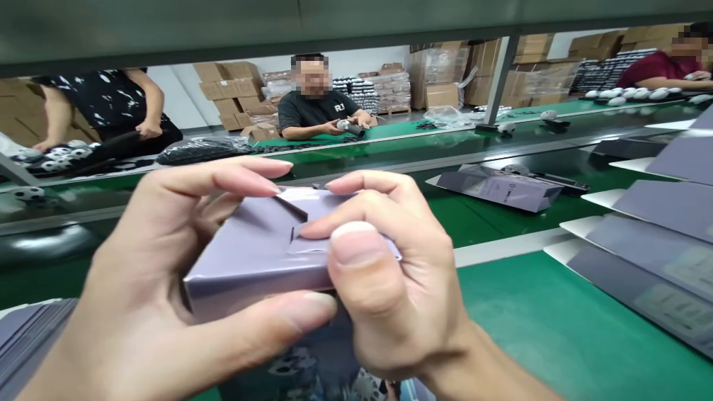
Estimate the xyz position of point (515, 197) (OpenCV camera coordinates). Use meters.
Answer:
(0.317, -0.007, 0.427)

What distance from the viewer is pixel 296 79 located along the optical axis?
1.043 m

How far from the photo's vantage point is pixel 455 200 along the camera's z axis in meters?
0.504

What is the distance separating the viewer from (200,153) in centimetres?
99.4

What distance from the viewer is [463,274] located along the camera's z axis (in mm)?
327

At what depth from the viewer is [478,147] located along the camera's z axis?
1162 millimetres

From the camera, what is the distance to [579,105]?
1459 millimetres

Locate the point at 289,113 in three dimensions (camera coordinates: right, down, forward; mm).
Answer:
(-363, -621, 1163)

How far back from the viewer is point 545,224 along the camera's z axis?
415 millimetres

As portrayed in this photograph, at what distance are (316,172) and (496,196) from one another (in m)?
1.250

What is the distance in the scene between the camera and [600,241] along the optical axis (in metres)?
0.285

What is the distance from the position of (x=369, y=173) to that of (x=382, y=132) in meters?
1.172

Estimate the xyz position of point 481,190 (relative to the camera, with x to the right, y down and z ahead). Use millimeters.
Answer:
(281, -30, 481)

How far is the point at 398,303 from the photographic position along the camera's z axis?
0.064 metres
